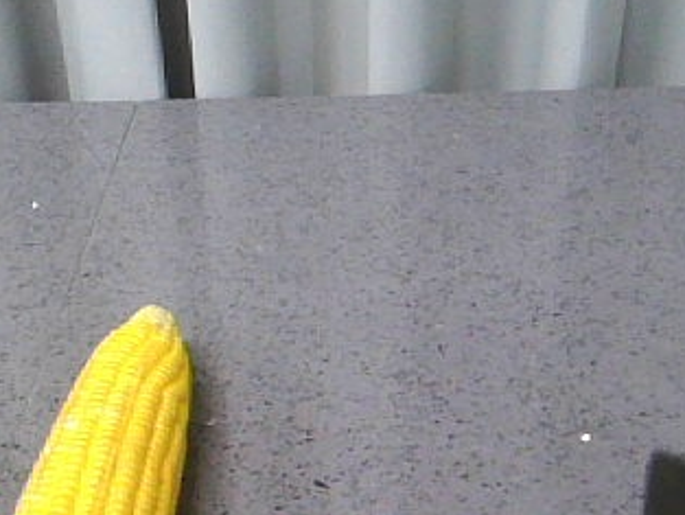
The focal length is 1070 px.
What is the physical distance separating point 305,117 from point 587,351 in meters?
0.282

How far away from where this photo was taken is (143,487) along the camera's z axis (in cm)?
35.0

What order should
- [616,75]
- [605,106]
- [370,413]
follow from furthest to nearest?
[616,75] → [605,106] → [370,413]

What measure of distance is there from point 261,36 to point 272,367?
31.9cm

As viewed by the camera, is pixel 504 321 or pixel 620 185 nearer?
pixel 504 321

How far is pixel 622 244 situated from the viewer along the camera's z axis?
1.802ft

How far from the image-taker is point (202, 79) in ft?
2.377

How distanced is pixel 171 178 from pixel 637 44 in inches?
12.93

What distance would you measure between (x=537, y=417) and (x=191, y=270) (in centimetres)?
19.2

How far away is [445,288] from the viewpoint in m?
0.519

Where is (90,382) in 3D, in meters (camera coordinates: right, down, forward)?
(-0.092, 0.046, 0.391)

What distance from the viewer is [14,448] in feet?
1.393

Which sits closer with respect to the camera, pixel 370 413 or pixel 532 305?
pixel 370 413

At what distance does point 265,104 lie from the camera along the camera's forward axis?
0.704 m

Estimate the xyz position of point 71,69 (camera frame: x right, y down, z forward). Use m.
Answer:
(-0.182, -0.126, 0.721)

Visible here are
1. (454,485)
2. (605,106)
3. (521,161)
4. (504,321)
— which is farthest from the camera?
(605,106)

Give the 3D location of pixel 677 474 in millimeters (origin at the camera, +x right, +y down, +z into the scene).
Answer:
(37, 24, 120)

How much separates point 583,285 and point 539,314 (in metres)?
0.034

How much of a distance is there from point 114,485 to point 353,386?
0.138 metres

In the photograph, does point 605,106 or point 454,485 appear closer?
point 454,485

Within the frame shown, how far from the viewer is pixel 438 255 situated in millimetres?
544

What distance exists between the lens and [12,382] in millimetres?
460

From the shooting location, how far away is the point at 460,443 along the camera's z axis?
1.395 feet
